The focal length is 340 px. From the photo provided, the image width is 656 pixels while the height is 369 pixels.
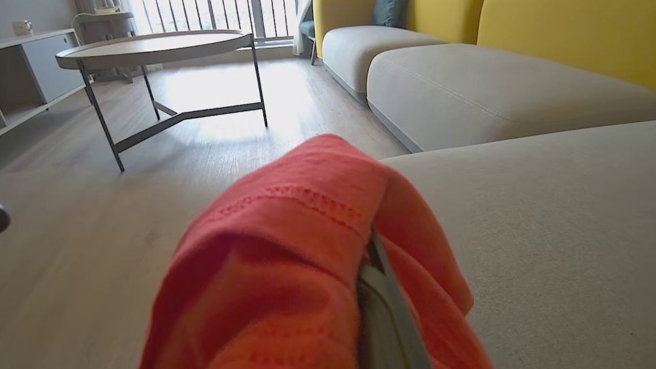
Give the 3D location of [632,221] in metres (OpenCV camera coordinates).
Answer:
(0.323, 0.040, 0.339)

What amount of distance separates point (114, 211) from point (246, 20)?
294.8 centimetres

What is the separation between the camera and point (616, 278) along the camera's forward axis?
0.920ft

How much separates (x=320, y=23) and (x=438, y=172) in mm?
2545

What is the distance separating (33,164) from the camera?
1561 mm

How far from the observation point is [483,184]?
433 mm

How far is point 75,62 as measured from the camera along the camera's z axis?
3.921 feet

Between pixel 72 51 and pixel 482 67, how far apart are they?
1578mm

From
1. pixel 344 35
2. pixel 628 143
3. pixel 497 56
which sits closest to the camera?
pixel 628 143

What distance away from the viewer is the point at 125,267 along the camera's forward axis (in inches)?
36.20

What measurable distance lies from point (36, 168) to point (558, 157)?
1947 millimetres

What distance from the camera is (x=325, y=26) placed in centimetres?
264.8

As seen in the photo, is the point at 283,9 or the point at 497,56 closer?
the point at 497,56

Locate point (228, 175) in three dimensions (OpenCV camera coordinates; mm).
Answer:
(-382, -35, 1306)

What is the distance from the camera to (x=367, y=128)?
5.207 ft

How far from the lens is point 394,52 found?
4.844 ft

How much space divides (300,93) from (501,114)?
5.402 ft

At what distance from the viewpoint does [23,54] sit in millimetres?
1674

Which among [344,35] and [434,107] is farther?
[344,35]

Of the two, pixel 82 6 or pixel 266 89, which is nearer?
pixel 266 89

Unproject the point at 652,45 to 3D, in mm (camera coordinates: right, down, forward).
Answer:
(886, -378, 835)

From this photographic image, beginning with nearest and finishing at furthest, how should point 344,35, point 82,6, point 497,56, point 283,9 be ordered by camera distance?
point 497,56, point 344,35, point 82,6, point 283,9

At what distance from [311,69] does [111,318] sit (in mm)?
2368
